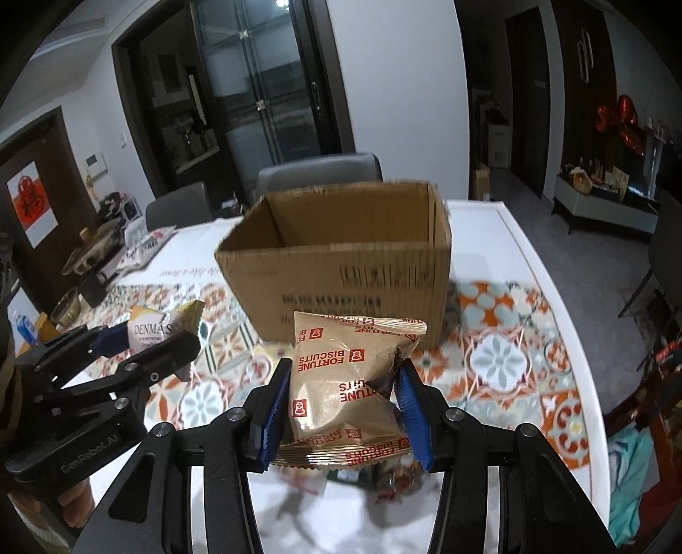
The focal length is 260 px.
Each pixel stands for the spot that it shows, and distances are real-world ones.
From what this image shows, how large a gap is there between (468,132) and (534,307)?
3.754 feet

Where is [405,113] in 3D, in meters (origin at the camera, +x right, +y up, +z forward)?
(0.295, 0.872, 1.036)

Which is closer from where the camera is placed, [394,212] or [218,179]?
[394,212]

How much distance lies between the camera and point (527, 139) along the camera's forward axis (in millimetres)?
2026

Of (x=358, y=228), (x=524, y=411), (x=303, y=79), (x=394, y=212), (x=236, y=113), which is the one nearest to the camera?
(x=524, y=411)

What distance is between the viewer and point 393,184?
306 mm

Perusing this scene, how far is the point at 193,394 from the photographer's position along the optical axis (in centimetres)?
30.2

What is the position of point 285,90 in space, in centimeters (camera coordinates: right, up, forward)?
(-32.4, 111.8, 109.8)

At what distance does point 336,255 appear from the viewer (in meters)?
0.217

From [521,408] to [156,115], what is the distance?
2.504 metres

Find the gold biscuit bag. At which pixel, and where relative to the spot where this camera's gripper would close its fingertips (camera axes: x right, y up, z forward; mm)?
(345, 375), offset (-1, 8, -39)

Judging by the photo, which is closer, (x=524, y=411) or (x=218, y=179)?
(x=524, y=411)

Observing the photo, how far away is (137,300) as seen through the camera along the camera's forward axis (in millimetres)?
506

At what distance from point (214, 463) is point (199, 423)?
0.963 feet

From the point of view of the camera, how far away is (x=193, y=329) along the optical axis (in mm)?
134

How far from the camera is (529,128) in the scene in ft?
6.282

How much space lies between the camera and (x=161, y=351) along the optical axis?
4.22 inches

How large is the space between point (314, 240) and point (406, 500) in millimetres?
355
